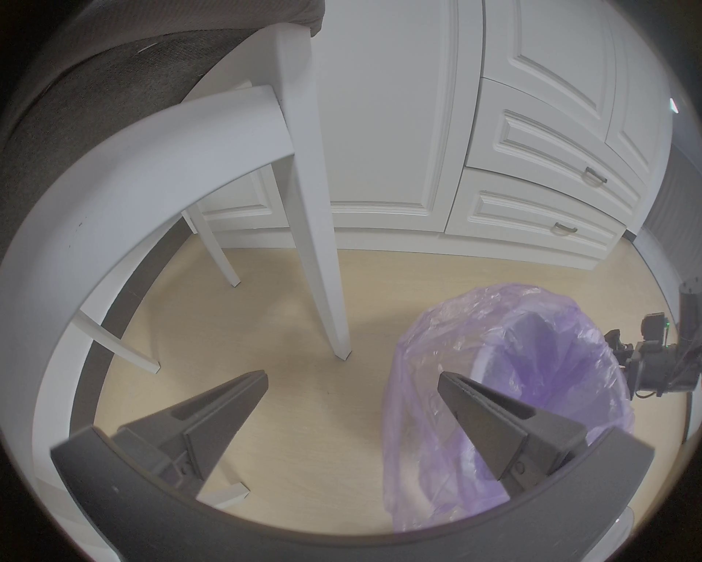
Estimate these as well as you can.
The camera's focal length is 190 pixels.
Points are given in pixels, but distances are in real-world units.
Input: Distance, the spot at x=466, y=263 to the spot at x=385, y=344? No need to be exact.
Output: 35 cm
Input: In the actual world, the spot at x=199, y=240 is how far from the spot at x=302, y=417? No need to be exact.
Output: 79 cm
Input: Say whether the spot at x=466, y=263 is located less than 100 cm from the camera that shot this.
Output: Yep
Input: Farther one, the spot at x=385, y=344 or the spot at x=343, y=349?
Output: The spot at x=385, y=344
Input: How far away from the viewer does the spot at x=238, y=230 sit? No need to be exact.
Output: 54 cm
Input: From the camera, how far is the spot at x=199, y=240? No need to be exact.
Output: 66 cm
Input: Give an estimate of the distance between the spot at x=238, y=230 and the spot at x=343, y=349. No need to be exact.
Output: 49 cm
Input: How far does the camera sit from the spot at x=287, y=345? No need to be exact.
Output: 38 cm
